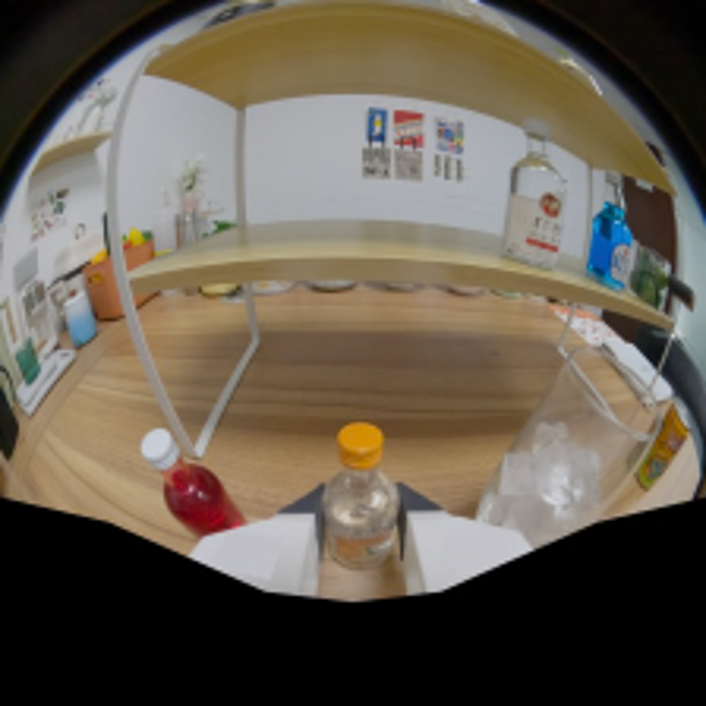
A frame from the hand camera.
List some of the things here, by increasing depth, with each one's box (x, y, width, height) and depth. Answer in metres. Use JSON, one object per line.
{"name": "ice cube", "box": [542, 466, 32, 41], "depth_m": 0.076}
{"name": "ice cube", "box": [533, 441, 37, 63], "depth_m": 0.081}
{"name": "ice cube", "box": [533, 422, 37, 32], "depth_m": 0.086}
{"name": "ice cube", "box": [501, 495, 60, 53], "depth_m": 0.088}
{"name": "ice cube", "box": [498, 454, 41, 41], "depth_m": 0.099}
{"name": "red liquid bottle", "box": [142, 429, 104, 107], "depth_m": 0.105}
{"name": "clear glass liquor bottle", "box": [501, 120, 66, 148], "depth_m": 0.110}
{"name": "ice cube", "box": [476, 492, 35, 34], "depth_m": 0.112}
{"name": "wooden shelf", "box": [129, 221, 545, 110], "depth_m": 0.124}
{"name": "white flower", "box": [180, 154, 25, 38], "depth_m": 0.911}

